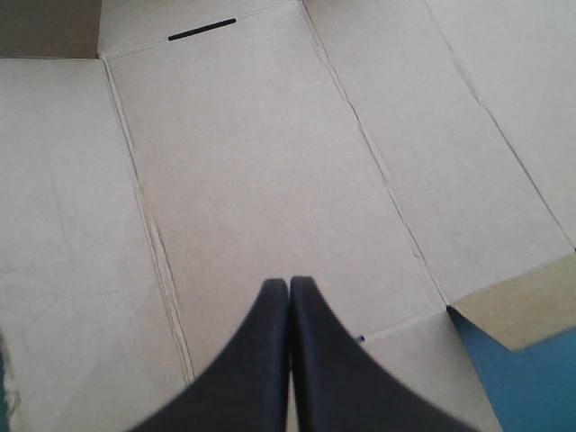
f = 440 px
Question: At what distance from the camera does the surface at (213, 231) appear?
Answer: 12.9in

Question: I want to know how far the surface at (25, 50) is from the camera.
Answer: 14.7in

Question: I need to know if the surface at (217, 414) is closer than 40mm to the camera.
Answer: No

